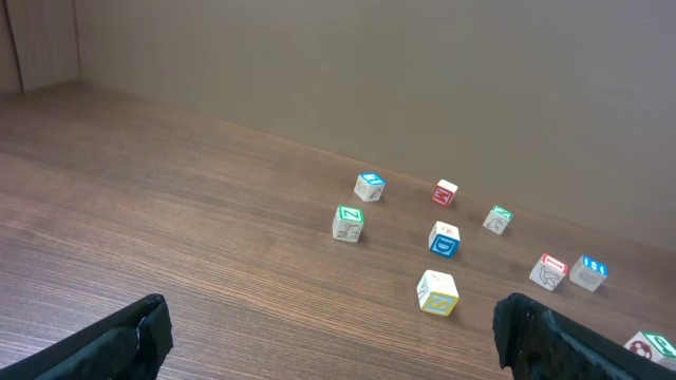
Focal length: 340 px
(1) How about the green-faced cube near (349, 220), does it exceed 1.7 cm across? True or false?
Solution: true
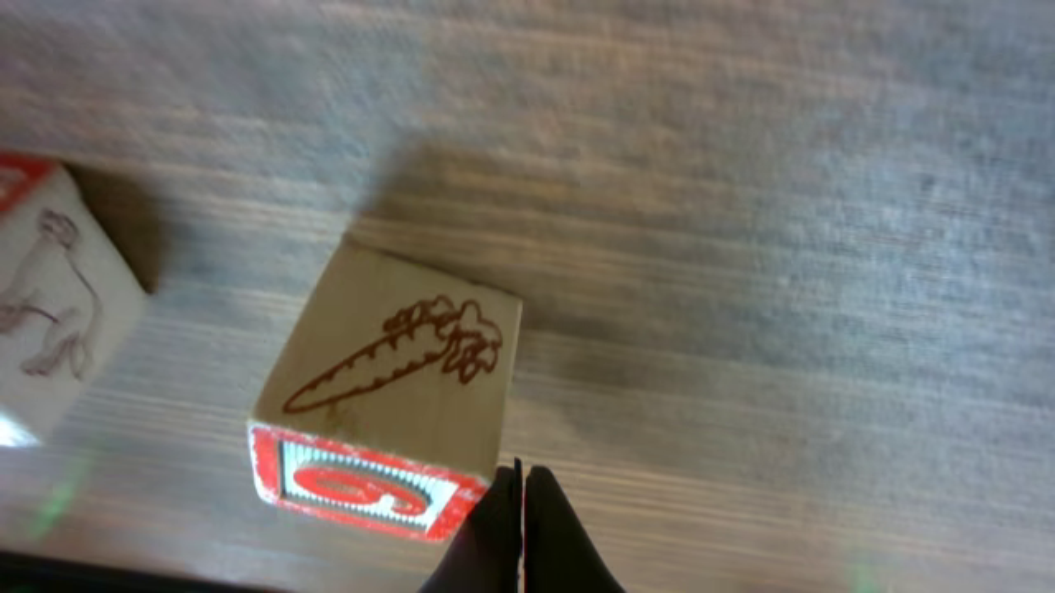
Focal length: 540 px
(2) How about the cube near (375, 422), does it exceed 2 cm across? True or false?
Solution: true
